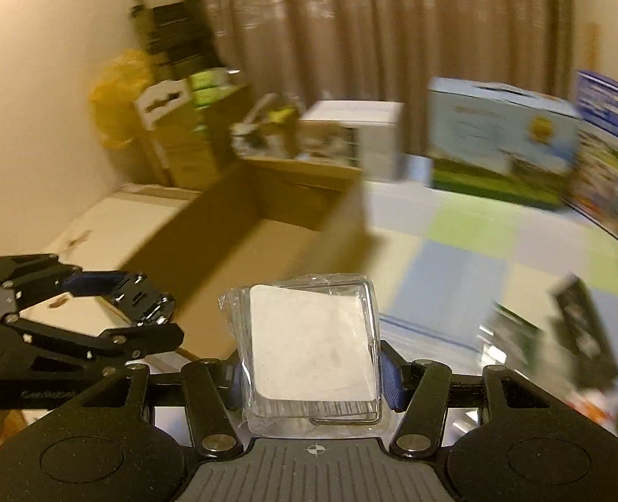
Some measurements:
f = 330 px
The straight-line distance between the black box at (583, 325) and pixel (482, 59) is 130.5 cm.
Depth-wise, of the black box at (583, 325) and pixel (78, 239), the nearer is the black box at (583, 325).
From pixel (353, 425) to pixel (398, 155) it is 60.4 cm.
